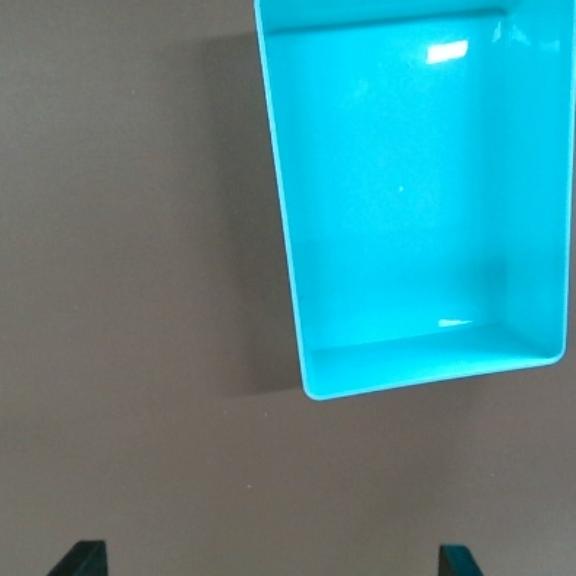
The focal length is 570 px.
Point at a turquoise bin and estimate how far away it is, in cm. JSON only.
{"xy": [423, 113], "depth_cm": 52.5}
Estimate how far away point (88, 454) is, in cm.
59.4
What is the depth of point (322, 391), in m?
0.492
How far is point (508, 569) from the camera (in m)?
0.715
